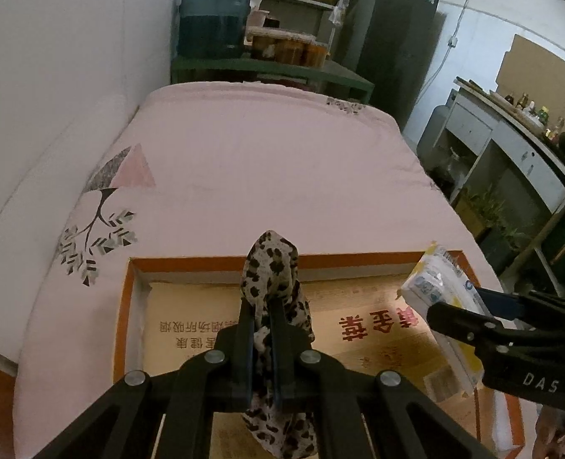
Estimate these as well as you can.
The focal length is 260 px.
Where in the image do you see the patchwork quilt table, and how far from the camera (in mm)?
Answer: no patchwork quilt table in this image
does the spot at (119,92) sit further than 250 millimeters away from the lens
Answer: yes
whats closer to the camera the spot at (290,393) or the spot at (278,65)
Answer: the spot at (290,393)
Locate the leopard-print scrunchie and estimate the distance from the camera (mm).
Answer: (273,277), 109 millimeters
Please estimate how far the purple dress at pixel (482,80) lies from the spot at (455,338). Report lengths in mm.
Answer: no purple dress in view
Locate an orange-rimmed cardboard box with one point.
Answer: (122,323)
